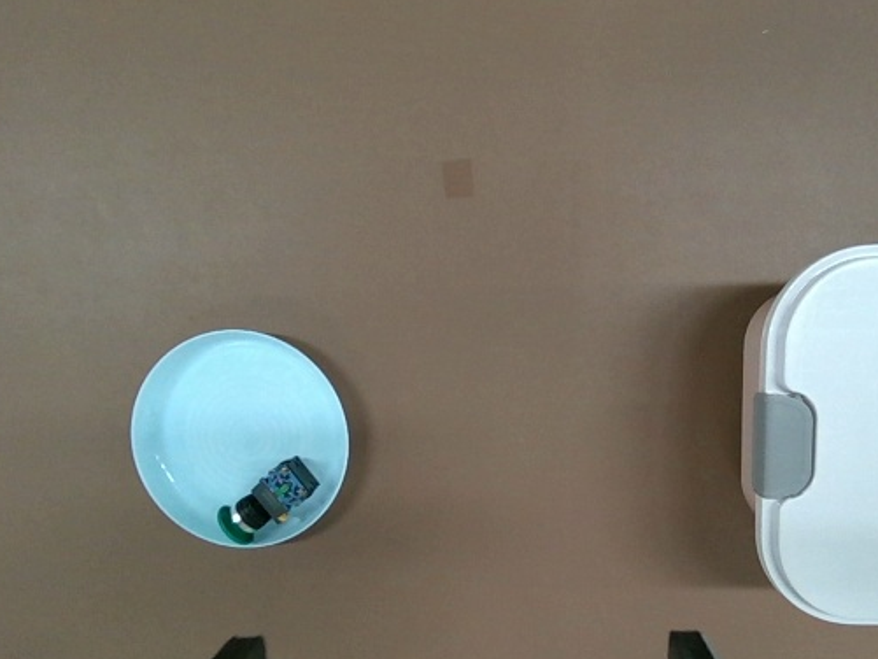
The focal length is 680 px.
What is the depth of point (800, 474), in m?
0.41
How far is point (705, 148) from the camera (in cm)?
53.7
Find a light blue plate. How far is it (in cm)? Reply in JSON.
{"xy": [195, 419], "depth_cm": 57.9}
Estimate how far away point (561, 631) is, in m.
0.59
